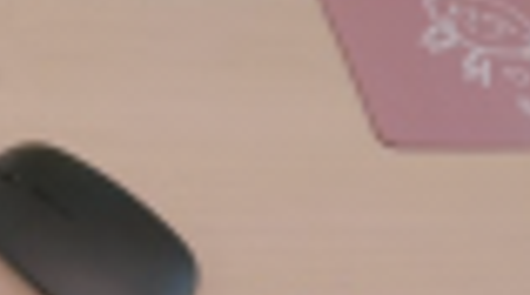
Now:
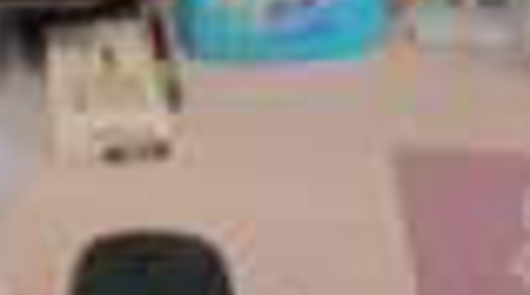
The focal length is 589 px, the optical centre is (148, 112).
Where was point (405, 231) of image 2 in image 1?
[321, 11]
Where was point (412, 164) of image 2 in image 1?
out of view
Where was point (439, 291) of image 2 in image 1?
[357, 51]
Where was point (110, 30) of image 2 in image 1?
out of view
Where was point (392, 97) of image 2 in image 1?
out of view
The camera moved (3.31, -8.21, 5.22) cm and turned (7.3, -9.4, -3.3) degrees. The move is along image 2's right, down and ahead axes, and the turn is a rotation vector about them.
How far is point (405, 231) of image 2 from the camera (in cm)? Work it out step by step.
Match in image 1: (321, 11)
Lens distortion: too large to triangulate
Depth by eye ≈ 32.0 cm
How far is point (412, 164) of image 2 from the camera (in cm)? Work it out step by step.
Match in image 1: out of view, so can't triangulate
Depth by eye ≈ 36.6 cm
